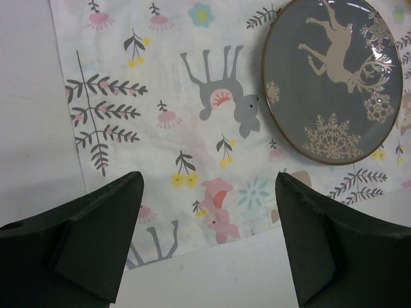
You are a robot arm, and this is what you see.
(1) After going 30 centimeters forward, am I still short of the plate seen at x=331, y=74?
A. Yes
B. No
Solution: B
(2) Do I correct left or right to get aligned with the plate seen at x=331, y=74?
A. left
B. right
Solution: B
